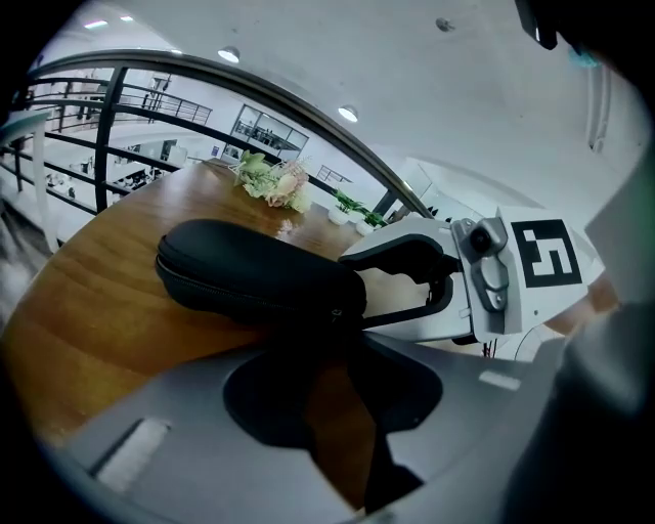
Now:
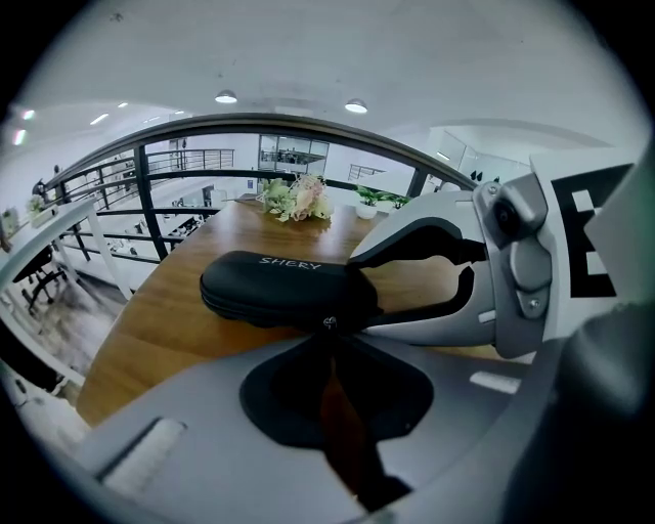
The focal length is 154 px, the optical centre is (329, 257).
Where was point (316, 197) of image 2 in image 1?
[298, 187]
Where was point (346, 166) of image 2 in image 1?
[318, 165]
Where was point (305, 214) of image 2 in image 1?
[281, 201]
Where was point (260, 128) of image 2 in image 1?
[256, 95]
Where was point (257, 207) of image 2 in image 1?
[227, 177]
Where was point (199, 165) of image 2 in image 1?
[171, 114]
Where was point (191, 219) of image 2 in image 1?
[142, 171]
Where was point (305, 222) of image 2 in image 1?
[278, 210]
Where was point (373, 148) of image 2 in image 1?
[358, 158]
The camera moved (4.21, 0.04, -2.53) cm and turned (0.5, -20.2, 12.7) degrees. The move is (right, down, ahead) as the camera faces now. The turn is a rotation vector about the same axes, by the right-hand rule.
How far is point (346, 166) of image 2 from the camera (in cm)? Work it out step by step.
Match in image 1: (318, 165)
Lens distortion: too large to triangulate
Estimated depth ~ 469.1 cm
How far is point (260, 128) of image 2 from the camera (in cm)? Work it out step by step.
Match in image 1: (256, 95)
Lens distortion: too large to triangulate
Estimated depth ~ 42.8 cm
